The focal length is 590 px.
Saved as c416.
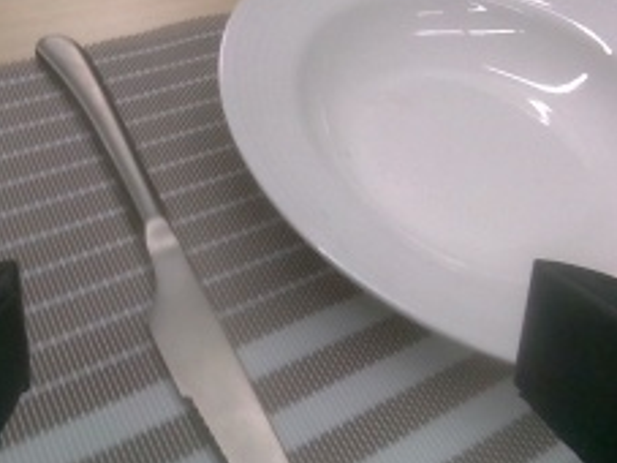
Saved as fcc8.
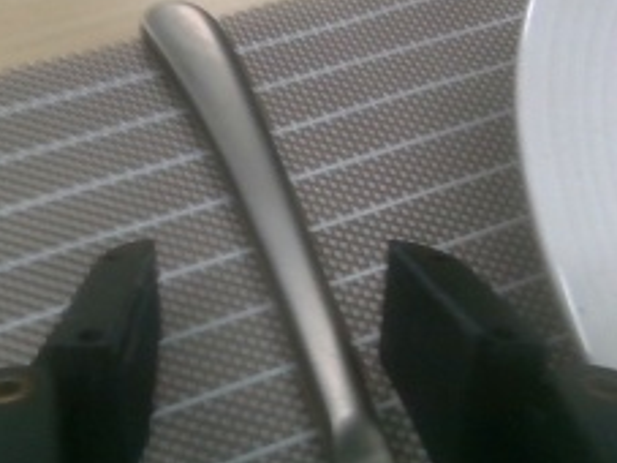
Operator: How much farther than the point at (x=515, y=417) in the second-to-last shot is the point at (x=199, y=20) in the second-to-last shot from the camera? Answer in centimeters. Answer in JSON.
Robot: {"answer_cm": 7.7}
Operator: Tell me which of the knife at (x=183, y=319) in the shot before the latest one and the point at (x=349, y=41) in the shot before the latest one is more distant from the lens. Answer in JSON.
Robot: {"answer": "point at (x=349, y=41) in the shot before the latest one"}
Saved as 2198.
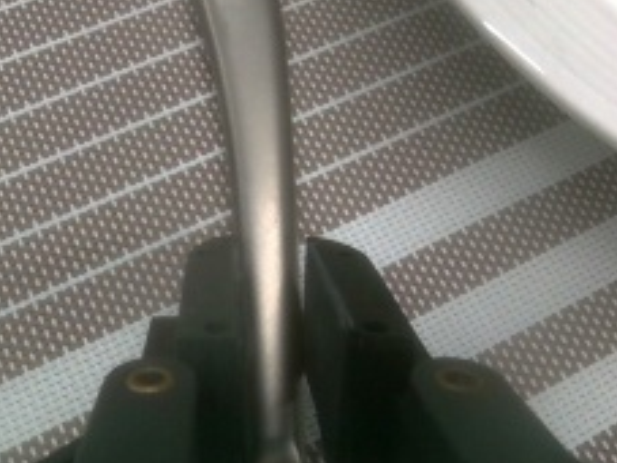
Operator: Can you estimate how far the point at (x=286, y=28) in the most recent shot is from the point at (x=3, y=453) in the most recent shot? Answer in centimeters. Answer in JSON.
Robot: {"answer_cm": 10.2}
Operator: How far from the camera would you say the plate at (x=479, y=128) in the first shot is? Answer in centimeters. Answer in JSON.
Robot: {"answer_cm": 25.9}
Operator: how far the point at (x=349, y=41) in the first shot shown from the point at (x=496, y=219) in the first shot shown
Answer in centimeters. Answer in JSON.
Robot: {"answer_cm": 9.2}
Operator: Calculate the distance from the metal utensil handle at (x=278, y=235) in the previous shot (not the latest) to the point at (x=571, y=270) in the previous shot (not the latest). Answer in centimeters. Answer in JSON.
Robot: {"answer_cm": 5.4}
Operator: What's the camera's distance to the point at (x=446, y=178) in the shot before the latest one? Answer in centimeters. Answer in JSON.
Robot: {"answer_cm": 13.6}
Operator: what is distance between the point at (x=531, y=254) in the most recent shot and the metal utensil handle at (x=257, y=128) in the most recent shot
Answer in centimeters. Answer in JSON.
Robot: {"answer_cm": 6.1}
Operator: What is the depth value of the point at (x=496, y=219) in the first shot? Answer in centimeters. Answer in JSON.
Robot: {"answer_cm": 23.1}
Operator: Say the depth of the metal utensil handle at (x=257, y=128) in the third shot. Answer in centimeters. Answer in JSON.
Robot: {"answer_cm": 11.8}
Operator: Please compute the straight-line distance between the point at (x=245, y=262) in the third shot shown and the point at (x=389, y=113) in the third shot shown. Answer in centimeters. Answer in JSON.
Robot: {"answer_cm": 5.3}
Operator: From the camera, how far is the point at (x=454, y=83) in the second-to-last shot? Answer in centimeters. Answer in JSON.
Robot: {"answer_cm": 14.8}
